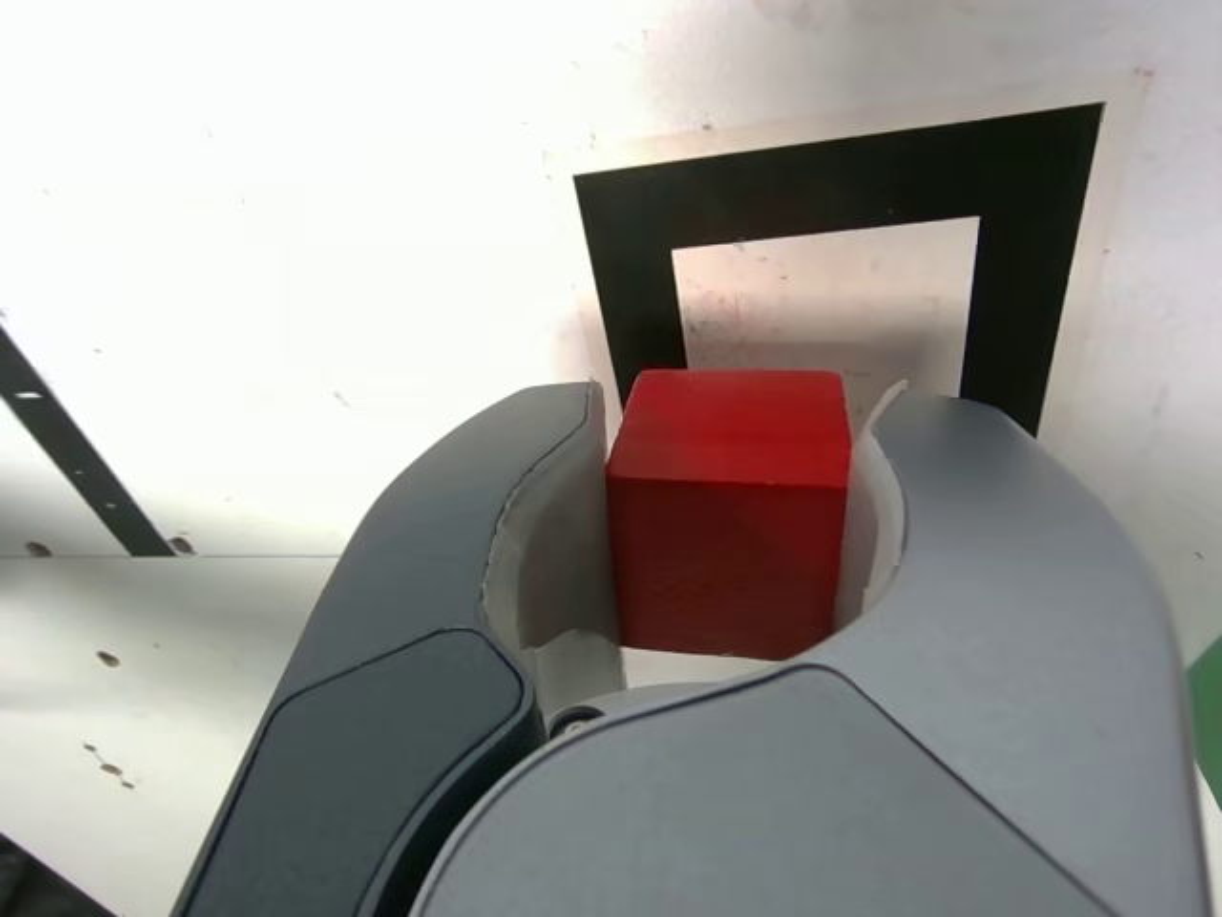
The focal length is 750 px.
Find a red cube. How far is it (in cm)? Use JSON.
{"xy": [730, 505], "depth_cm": 11.1}
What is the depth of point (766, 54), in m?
0.134
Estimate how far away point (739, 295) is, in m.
0.164
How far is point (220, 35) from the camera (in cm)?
14.7
